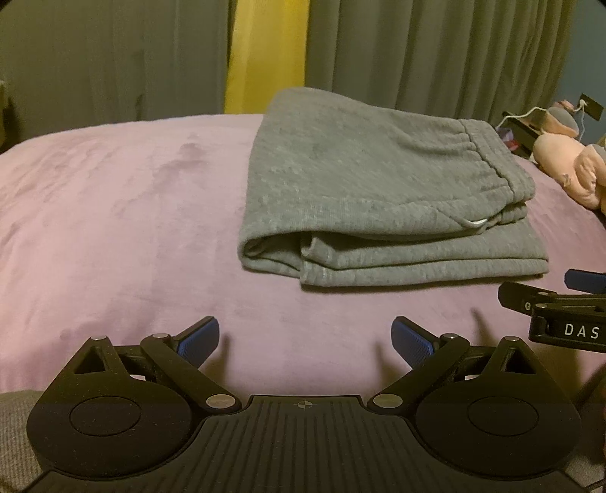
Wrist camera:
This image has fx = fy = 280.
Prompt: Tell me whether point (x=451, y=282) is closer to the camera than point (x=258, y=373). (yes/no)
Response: No.

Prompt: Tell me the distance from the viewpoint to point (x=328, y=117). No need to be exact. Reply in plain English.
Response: Point (x=328, y=117) sits about 11 inches away.

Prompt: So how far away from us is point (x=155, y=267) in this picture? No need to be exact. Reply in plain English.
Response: I'd say 8 inches.

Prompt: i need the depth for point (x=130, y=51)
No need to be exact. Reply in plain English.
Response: Maybe 26 inches.

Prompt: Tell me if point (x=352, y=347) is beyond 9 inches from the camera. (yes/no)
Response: No.

